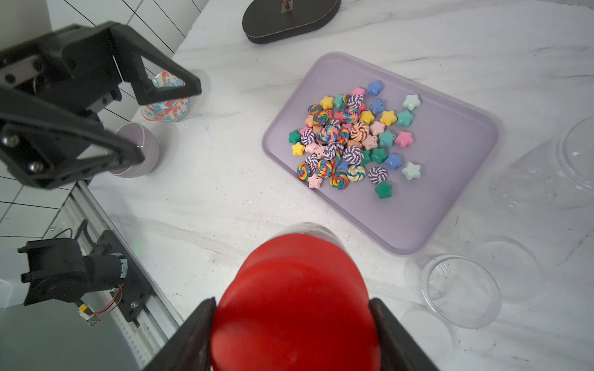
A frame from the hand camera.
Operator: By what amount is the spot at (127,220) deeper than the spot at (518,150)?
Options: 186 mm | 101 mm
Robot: 186 mm
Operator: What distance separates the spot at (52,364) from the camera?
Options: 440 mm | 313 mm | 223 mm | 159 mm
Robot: 440 mm
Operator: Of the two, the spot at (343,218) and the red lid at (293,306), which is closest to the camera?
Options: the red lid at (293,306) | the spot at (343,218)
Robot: the red lid at (293,306)
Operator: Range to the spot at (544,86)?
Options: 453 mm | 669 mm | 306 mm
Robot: 306 mm
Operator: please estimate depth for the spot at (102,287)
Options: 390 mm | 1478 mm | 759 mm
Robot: 390 mm
